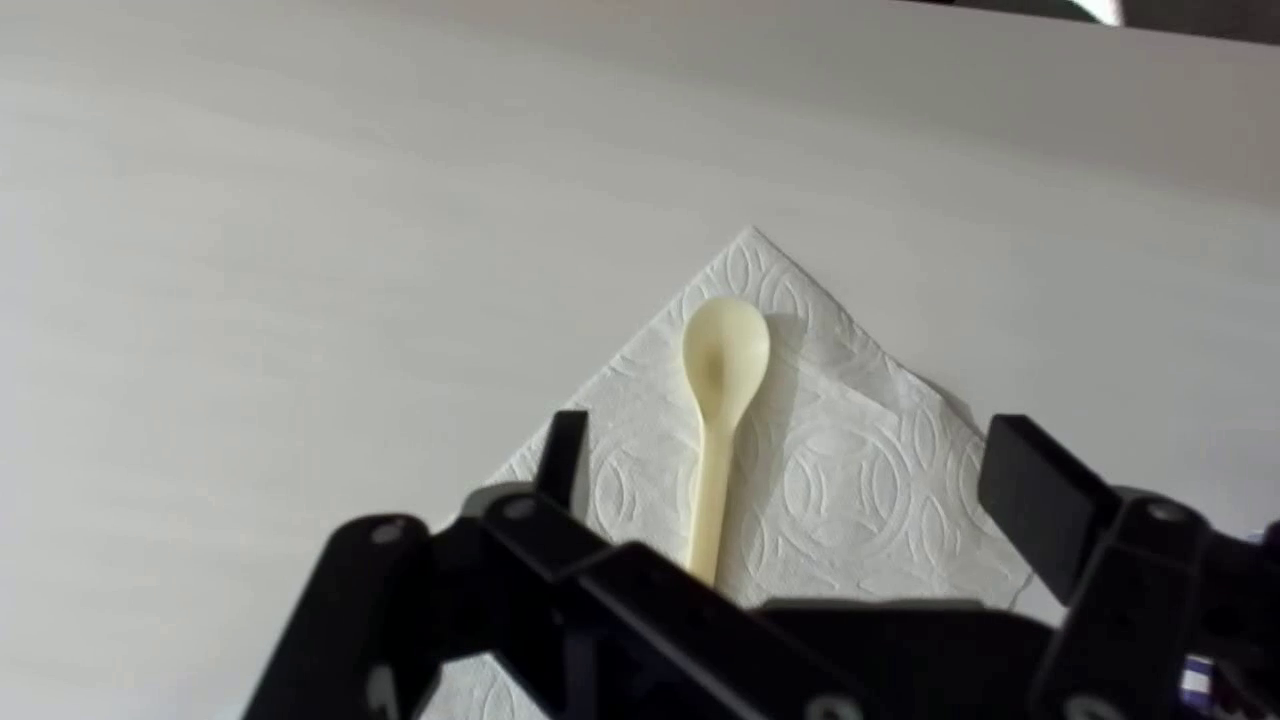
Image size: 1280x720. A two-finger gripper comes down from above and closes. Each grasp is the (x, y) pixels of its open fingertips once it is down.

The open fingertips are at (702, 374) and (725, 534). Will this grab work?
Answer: No

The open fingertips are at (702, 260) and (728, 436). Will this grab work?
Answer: No

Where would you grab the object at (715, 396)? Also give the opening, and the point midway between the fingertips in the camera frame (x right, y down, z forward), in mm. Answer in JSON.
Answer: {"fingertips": [[674, 437], [747, 451]], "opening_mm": 30, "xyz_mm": [26, 32, 285]}

